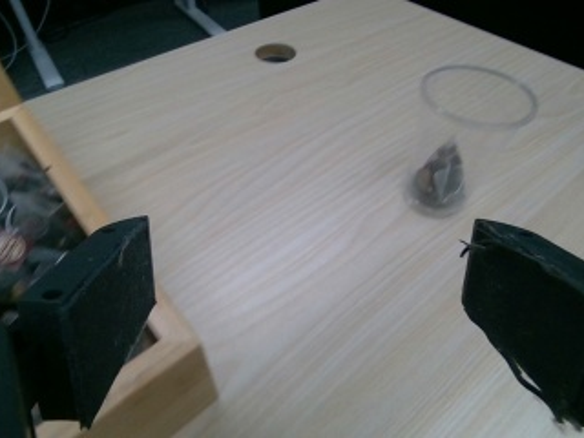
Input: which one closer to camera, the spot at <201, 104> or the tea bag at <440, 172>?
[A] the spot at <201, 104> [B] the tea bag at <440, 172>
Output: B
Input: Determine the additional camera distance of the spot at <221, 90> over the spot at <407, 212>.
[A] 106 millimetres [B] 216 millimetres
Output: A
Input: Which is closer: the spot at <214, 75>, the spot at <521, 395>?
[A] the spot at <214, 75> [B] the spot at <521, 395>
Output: B
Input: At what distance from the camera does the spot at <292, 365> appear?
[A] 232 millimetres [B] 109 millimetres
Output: A
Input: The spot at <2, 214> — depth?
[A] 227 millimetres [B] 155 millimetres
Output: A
